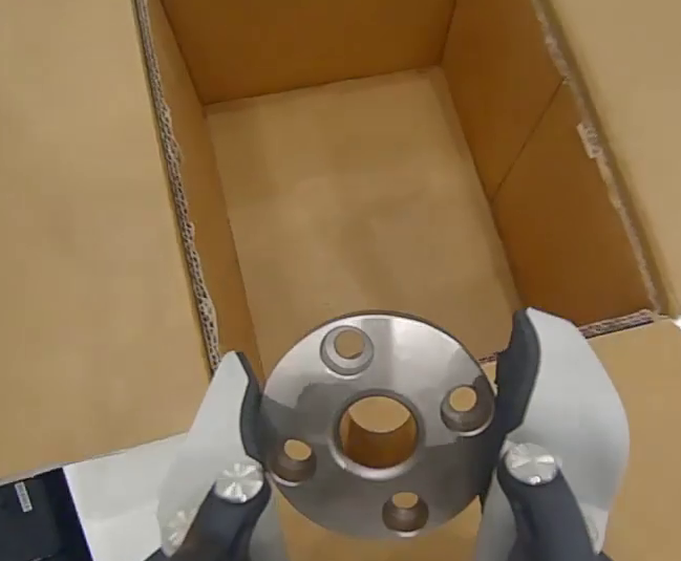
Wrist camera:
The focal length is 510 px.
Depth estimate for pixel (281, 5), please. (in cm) 39.2 cm
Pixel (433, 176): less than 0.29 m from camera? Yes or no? No
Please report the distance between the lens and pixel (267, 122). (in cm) 46.0 cm
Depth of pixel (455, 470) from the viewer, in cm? 10.4 cm
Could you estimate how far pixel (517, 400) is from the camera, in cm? 9.3 cm
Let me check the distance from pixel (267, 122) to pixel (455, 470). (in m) 0.407 m
